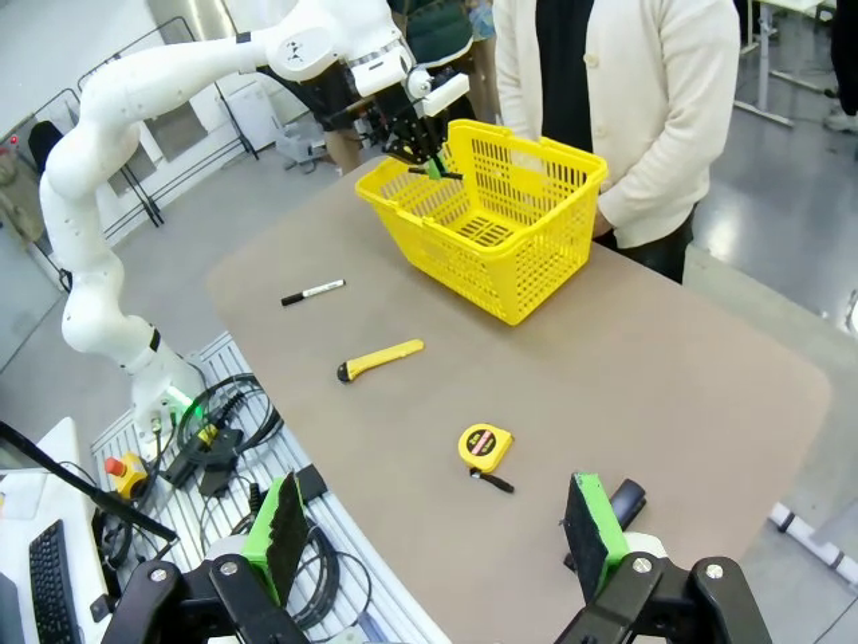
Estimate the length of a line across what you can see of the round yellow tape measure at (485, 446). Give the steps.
Actual size ≈ 7.1 cm
Opposite edges: (485, 424), (485, 479)
Size in the image = 479 - 424 = 55 px
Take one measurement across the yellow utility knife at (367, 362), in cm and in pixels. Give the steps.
Actual size ≈ 14.1 cm
Opposite edges: (339, 375), (419, 339)
Size in the image = √((419 - 339)² + (375 - 339)²) = 88 px
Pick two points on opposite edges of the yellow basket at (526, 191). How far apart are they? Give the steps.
Actual size ≈ 27.5 cm
Opposite edges: (436, 278), (523, 139)
Size in the image = √((523 - 436)² + (278 - 139)²) = 164 px
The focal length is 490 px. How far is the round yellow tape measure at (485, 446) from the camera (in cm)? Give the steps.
Depth = focal length × actual size / size in the image = 490 × 7.1 / 55 = 63.3 cm
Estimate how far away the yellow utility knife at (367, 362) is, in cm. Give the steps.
Depth = focal length × actual size / size in the image = 490 × 14.1 / 88 = 78.5 cm
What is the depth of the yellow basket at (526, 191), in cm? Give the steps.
Depth = focal length × actual size / size in the image = 490 × 27.5 / 164 = 82.2 cm
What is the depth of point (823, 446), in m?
1.219
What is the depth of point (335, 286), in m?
0.930
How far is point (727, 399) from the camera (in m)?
0.557
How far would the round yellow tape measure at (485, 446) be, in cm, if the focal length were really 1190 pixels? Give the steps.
Depth = focal length × actual size / size in the image = 1190 × 7.1 / 55 = 153.6 cm
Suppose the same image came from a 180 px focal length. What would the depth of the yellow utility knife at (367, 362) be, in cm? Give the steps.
Depth = focal length × actual size / size in the image = 180 × 14.1 / 88 = 28.8 cm
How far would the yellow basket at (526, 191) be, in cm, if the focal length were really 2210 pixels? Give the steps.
Depth = focal length × actual size / size in the image = 2210 × 27.5 / 164 = 370.6 cm
